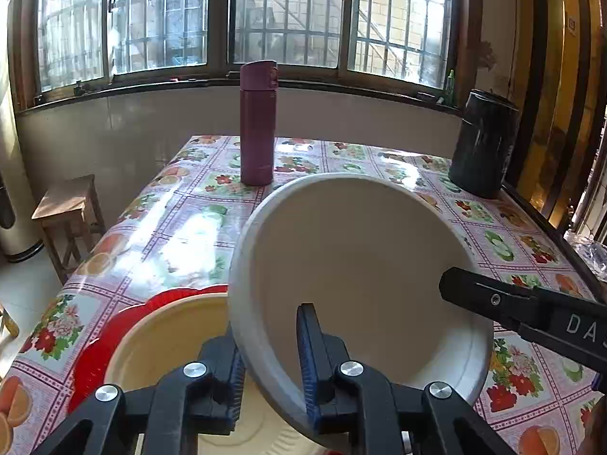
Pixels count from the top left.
To slip past the dark cylindrical container @ (483, 143) without contact, should the gripper travel along the right or left part of the frame?
Answer: Left.
After exchanging the two side halves of this picture, would the left half contain the dark cylindrical container @ (483, 143)?
Answer: Yes.
